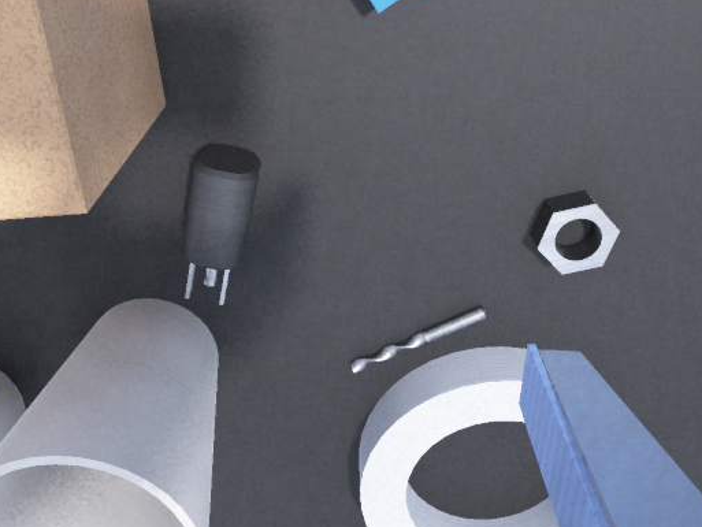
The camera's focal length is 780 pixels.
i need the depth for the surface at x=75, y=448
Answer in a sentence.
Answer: The surface at x=75, y=448 has a depth from the camera of 21.6 centimeters.
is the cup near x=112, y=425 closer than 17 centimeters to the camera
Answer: Nope
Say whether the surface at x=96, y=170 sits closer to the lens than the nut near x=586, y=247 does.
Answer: Yep
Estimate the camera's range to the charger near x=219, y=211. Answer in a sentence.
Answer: The charger near x=219, y=211 has a depth from the camera of 26.3 centimeters.
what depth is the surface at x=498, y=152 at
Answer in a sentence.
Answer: The distance between the lens and the surface at x=498, y=152 is 28.7 centimeters.
